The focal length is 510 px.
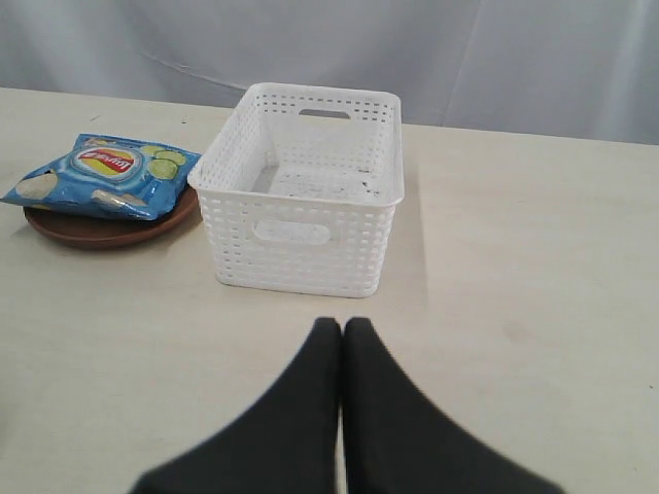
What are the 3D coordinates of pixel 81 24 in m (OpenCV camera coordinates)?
(-0.470, -0.386, 0.976)

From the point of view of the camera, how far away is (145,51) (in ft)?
3.308

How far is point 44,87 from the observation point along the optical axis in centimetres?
106.4

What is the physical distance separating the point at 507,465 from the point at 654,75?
1.054 metres

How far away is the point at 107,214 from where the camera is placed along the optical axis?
0.415m

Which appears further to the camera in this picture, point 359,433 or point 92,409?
point 92,409

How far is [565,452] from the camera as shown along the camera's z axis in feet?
0.964

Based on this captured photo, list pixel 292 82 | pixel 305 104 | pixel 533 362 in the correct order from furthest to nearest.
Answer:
pixel 292 82
pixel 305 104
pixel 533 362

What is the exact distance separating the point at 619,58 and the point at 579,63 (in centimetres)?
6.5

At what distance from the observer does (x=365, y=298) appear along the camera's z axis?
38.9 centimetres

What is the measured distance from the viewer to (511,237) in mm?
467

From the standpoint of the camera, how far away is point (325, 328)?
0.358ft

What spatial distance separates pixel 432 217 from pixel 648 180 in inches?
10.76

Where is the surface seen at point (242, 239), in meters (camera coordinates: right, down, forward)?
(-0.060, 0.009, 0.355)

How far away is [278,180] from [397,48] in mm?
540

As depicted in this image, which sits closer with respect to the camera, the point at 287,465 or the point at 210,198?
the point at 287,465

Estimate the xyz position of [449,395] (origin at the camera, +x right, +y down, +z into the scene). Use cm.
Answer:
(7.6, 10.6, 32.1)

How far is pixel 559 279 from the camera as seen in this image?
1.380 feet

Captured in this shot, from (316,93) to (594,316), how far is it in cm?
31.2

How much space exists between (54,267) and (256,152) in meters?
0.211

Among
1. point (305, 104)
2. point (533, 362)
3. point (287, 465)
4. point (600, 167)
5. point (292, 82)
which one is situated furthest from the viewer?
point (292, 82)

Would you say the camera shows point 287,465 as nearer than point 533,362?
Yes

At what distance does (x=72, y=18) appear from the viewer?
968 millimetres
